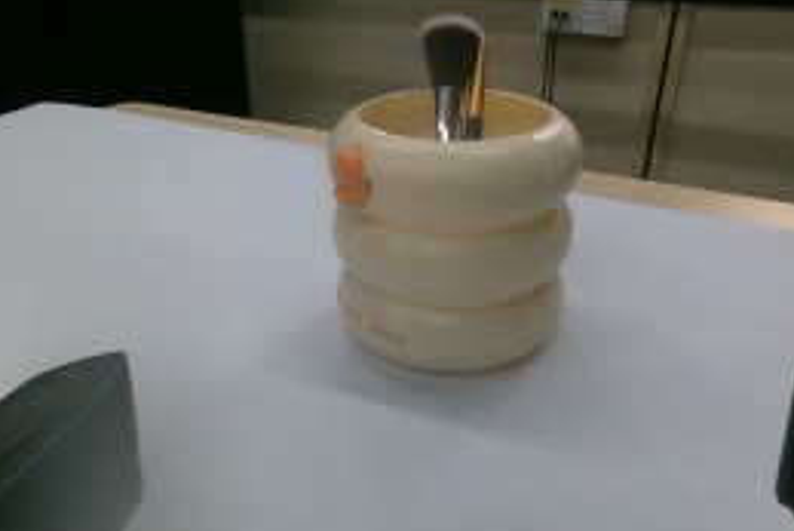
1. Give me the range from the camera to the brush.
Approx. 28.5 cm.
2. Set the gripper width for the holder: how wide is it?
Approx. 9.5 cm.
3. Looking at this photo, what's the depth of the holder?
Approx. 24.8 cm.
